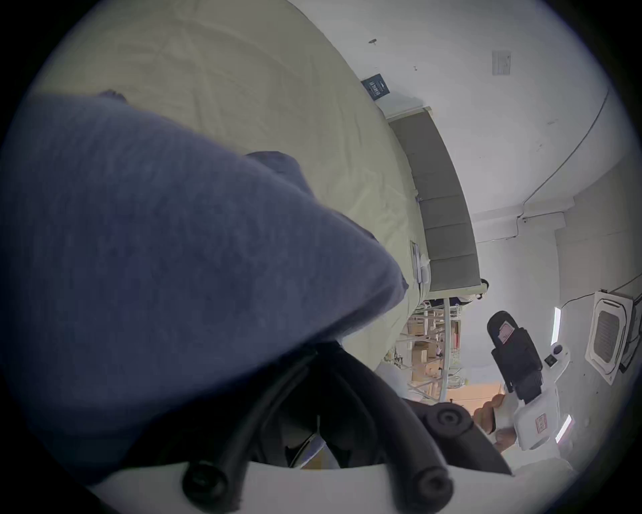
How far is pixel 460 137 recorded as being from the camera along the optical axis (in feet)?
3.740

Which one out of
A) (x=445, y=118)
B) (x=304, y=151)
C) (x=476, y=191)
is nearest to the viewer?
(x=304, y=151)

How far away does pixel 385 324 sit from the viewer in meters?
0.310

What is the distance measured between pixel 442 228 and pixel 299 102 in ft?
3.079

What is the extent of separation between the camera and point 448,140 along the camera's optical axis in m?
1.209

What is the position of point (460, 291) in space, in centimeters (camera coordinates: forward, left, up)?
(77.3, -69.4, -16.8)

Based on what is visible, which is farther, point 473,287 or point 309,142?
point 473,287

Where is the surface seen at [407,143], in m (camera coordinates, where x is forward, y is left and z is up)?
(0.939, -0.517, 0.695)

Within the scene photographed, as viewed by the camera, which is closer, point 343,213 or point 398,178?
point 343,213

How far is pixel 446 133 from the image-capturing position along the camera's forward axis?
1135mm

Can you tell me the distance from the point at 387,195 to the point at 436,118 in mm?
1289

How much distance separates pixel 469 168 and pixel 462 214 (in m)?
1.504

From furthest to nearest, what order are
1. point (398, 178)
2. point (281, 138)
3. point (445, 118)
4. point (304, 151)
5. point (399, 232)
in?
point (445, 118) → point (398, 178) → point (399, 232) → point (304, 151) → point (281, 138)

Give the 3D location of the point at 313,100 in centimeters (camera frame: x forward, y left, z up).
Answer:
(17.5, 0.9, 18.7)

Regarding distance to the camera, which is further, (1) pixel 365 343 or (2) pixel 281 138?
(1) pixel 365 343

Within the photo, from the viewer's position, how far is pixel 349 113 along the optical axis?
28.7cm

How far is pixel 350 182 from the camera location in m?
0.226

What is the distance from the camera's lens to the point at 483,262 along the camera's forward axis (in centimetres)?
368.2

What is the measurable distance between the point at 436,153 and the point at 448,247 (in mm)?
548

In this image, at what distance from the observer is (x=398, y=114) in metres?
0.975

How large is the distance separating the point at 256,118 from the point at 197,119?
0.154ft

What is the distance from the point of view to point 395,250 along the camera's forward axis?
393 mm

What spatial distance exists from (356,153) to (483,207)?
4.230 meters
